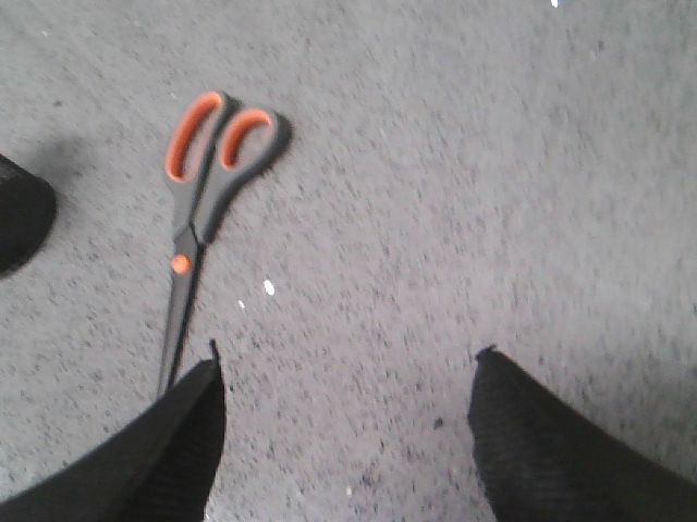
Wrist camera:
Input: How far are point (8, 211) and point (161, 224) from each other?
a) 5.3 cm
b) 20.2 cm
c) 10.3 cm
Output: c
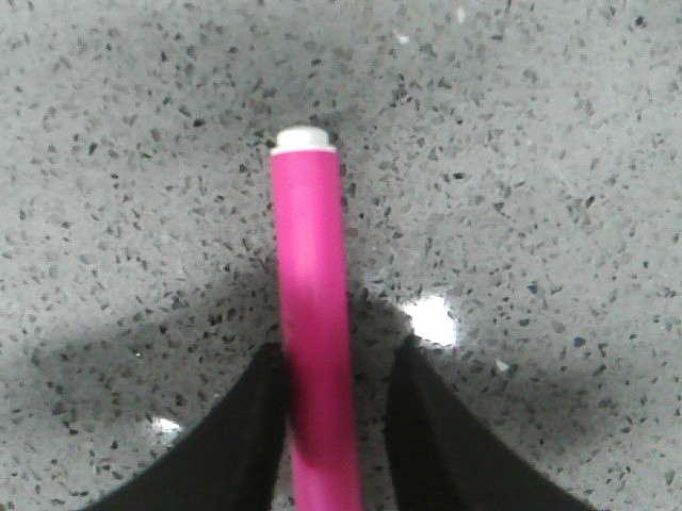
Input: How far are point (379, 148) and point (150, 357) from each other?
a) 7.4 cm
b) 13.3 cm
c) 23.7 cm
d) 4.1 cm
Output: a
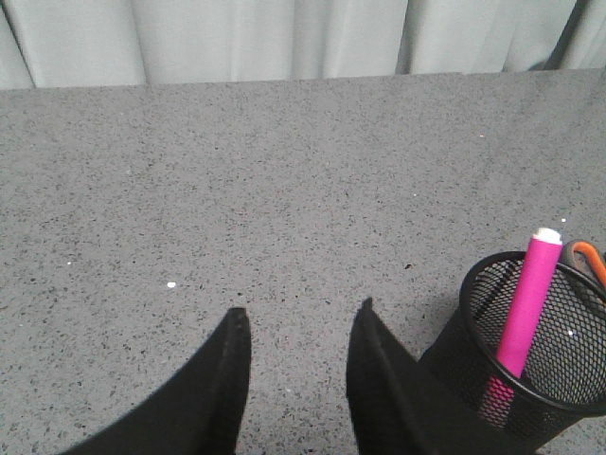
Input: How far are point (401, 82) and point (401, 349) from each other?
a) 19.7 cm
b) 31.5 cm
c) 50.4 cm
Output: c
